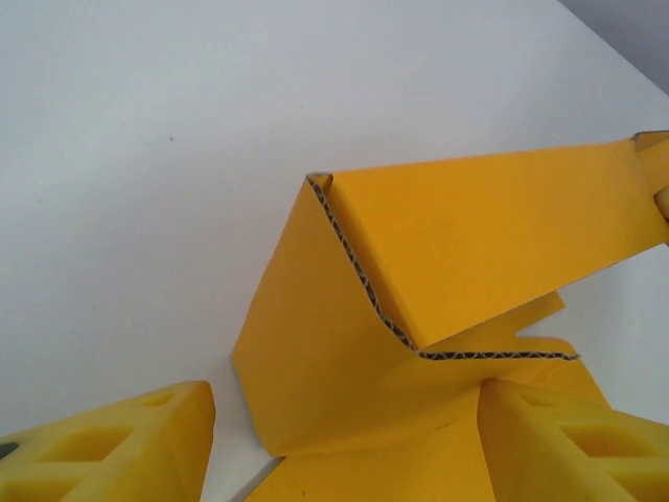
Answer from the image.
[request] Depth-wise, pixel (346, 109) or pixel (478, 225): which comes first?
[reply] Pixel (478, 225).
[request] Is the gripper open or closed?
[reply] The gripper is open.
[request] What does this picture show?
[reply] A partly folded corrugated cardboard box lies on a pale surface, with two gripper fingers at the bottom of the view.
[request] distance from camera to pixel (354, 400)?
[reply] Around 3.6 inches.
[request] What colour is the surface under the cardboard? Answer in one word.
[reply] White
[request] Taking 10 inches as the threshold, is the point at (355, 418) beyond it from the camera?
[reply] No.
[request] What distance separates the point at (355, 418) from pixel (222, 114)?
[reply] Around 6.5 inches.
